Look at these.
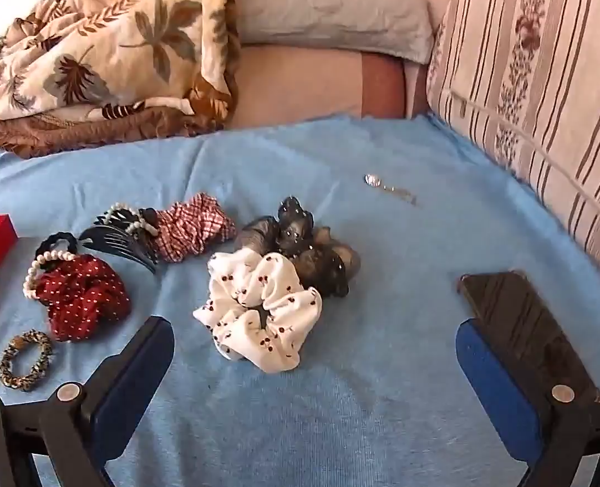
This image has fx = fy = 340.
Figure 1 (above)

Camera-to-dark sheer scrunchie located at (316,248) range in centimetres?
26.2

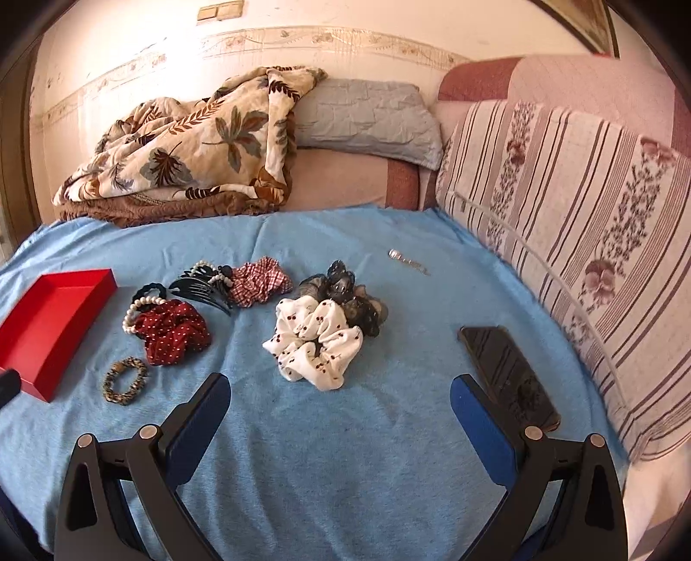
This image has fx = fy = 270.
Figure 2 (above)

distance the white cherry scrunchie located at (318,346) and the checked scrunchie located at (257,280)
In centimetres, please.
13.4

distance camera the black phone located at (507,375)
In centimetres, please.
24.2

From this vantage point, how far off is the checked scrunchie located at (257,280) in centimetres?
32.0

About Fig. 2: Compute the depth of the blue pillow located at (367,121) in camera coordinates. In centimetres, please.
51.7

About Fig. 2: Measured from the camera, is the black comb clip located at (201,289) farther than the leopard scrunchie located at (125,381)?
Yes.

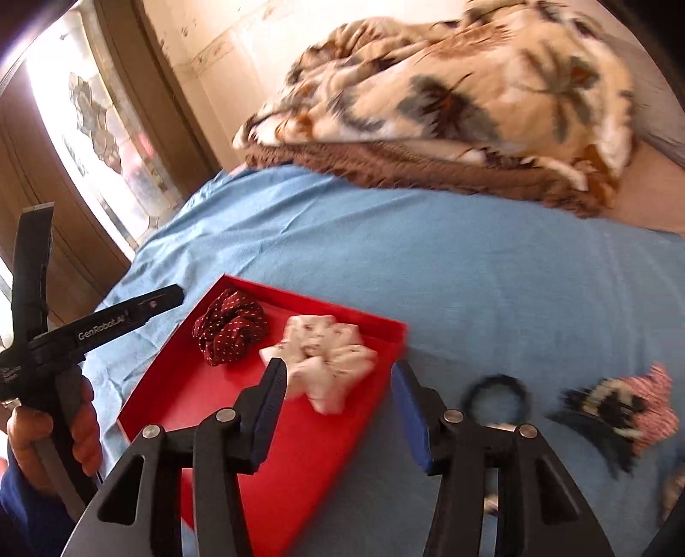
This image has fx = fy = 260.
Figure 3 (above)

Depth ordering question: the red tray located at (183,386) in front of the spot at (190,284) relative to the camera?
Yes.

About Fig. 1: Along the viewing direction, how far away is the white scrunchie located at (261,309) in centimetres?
23.4

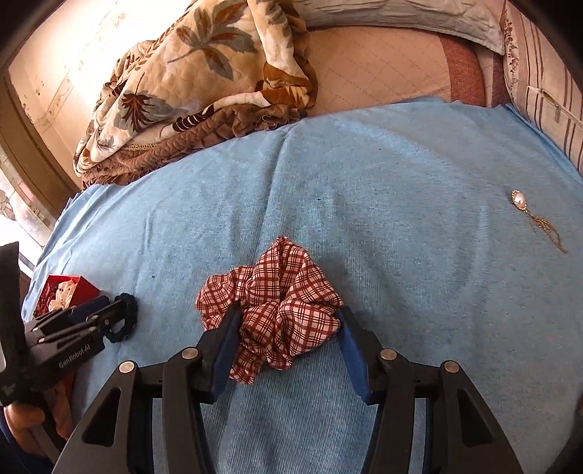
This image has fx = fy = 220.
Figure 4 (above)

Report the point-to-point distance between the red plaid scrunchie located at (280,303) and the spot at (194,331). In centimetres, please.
7.6

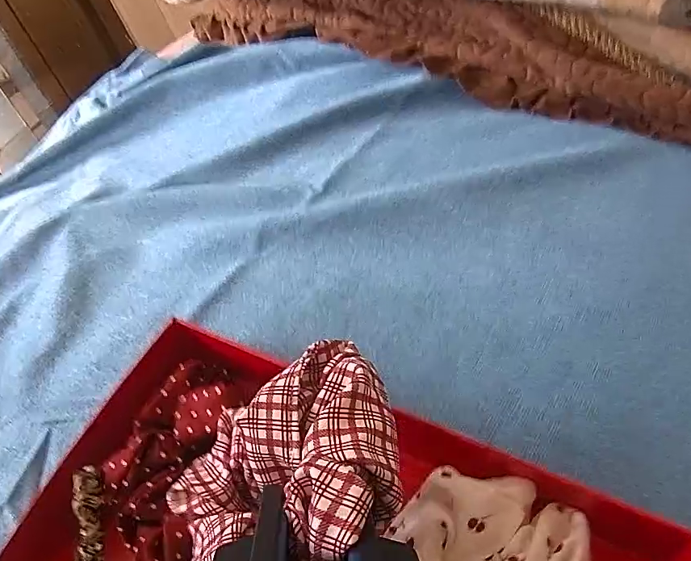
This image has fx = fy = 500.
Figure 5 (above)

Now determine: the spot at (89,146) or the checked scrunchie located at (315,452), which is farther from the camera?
spot at (89,146)

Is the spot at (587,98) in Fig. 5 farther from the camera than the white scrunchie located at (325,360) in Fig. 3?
Yes.

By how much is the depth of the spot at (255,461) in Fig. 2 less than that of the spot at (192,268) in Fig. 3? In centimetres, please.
23.6

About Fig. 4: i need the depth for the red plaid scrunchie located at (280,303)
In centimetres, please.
12.1

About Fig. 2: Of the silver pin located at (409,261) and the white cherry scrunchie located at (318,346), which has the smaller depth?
white cherry scrunchie

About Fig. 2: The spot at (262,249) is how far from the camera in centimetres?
43.3

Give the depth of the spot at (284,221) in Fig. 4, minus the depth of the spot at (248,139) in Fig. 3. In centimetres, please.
-45.9

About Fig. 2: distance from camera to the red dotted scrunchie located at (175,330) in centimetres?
23.7

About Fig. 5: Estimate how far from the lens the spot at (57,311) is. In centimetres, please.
30.2

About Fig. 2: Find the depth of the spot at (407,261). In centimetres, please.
43.0

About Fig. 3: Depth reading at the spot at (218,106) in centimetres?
86.2

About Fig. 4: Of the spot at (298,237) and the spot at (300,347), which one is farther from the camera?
spot at (298,237)

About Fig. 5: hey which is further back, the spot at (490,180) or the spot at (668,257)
spot at (490,180)

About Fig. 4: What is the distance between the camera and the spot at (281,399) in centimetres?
10.6

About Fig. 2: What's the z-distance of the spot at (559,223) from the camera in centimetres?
27.6

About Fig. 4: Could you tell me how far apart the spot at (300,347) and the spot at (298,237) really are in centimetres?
8.4

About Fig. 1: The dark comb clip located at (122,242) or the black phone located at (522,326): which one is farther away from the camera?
dark comb clip

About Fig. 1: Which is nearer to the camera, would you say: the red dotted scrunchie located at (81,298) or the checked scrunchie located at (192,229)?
red dotted scrunchie

